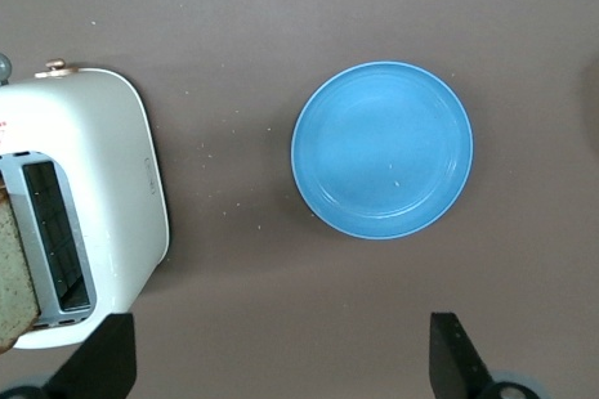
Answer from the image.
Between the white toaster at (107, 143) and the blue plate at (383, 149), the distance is 11 inches.
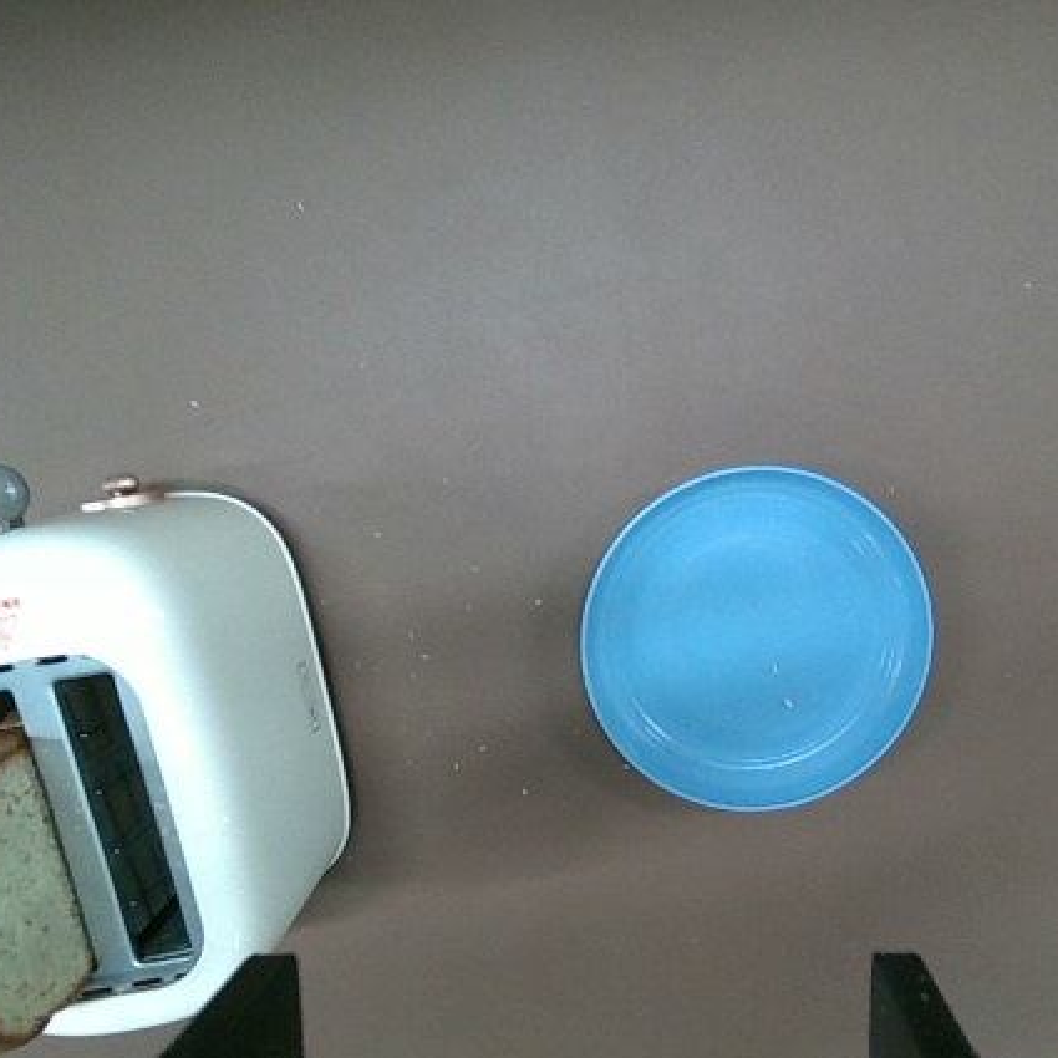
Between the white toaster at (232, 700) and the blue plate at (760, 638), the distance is 11 inches.
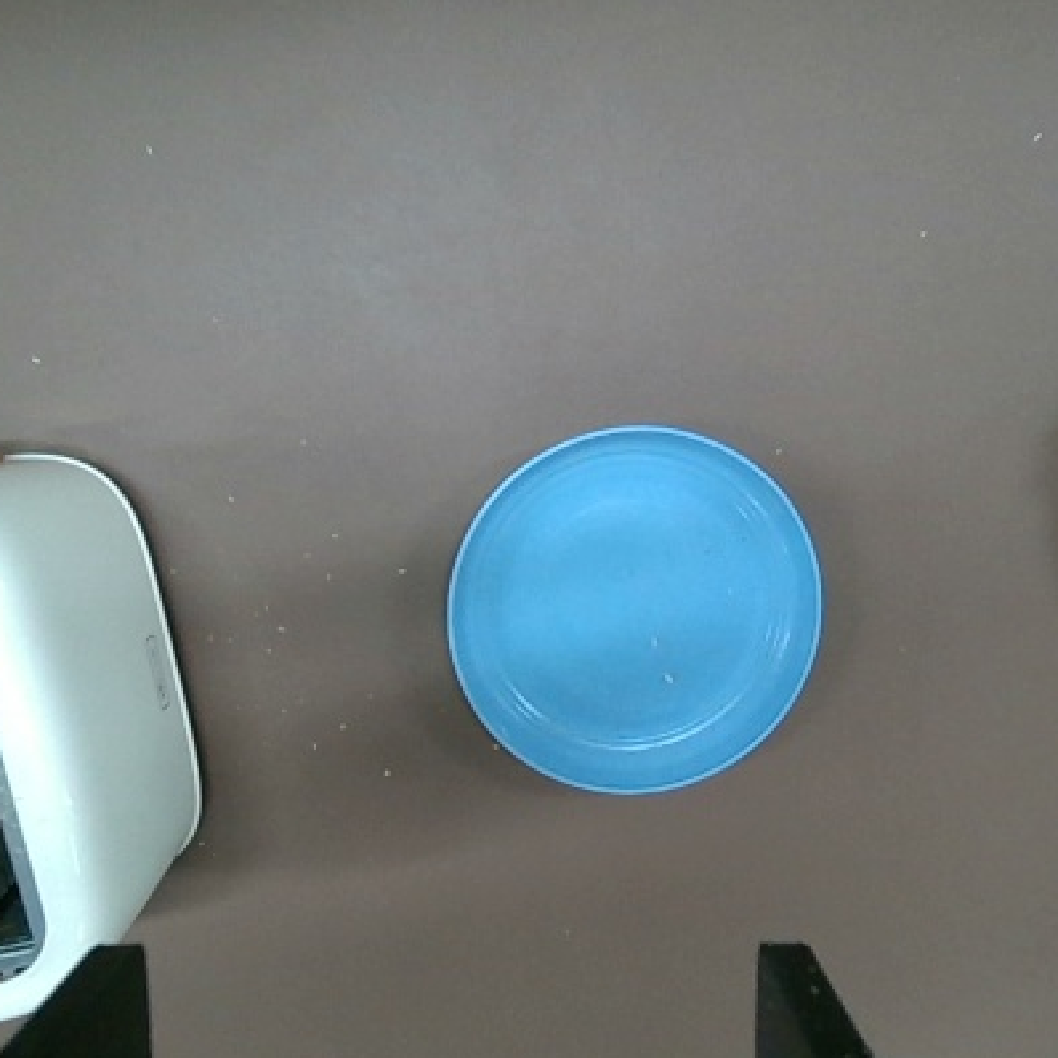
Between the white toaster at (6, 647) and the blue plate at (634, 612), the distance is 12 inches.
